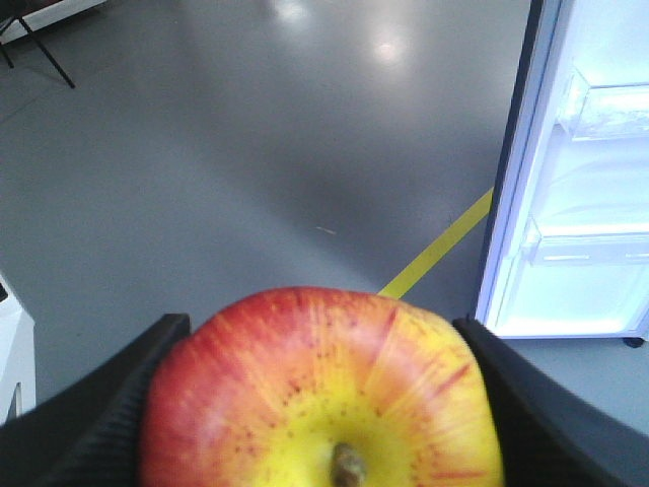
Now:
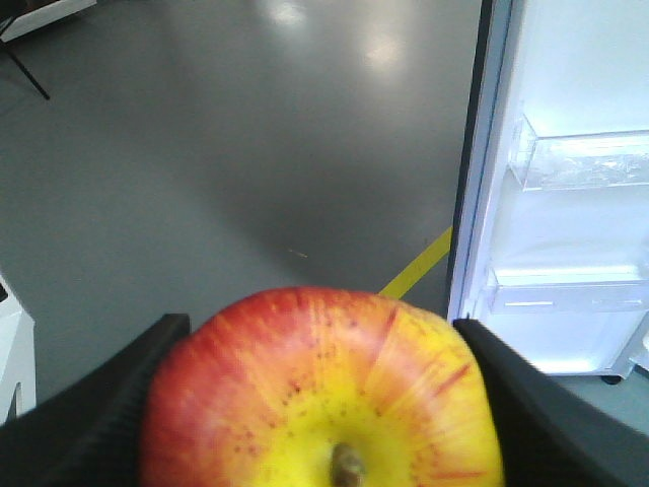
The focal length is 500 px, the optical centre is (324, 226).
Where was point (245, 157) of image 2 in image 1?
[269, 143]
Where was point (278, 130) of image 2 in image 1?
[299, 117]
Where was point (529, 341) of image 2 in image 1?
[560, 301]
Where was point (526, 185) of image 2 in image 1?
[575, 135]
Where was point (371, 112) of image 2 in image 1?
[389, 99]
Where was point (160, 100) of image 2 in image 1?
[181, 90]
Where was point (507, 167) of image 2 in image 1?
[555, 123]
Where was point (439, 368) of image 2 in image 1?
moved
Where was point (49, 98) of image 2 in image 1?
[74, 87]
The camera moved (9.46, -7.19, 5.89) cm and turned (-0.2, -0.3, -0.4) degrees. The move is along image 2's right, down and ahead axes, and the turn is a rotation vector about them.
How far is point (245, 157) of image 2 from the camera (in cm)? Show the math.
Match in image 1: (269, 143)
Lens distortion: small
Without the rotation = (269, 143) rotated by (0.2, 0.3, 0.4) degrees = (272, 141)
Shift in x = 272 - 245 = 27 px
Pixels from centre = 272 - 324 = -52 px
Depth = (focal length * move right - pixels from centre * move ahead) / shift = (500 * 9.46 - (-52) * 5.89) / 27 = (4730 - (-306.28)) / 27 = 5036.28 / 27 = 186.5 cm
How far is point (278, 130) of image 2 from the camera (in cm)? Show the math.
Match in image 1: (299, 117)
Lens distortion: small
Without the rotation = (299, 117) rotated by (0.2, 0.3, 0.4) degrees = (302, 115)
Shift in x = 302 - 278 = 24 px
Pixels from centre = 302 - 324 = -22 px
Depth = (focal length * move right - pixels from centre * move ahead) / shift = (500 * 9.46 - (-22) * 5.89) / 24 = (4730 - (-129.58)) / 24 = 4859.58 / 24 = 202.5 cm
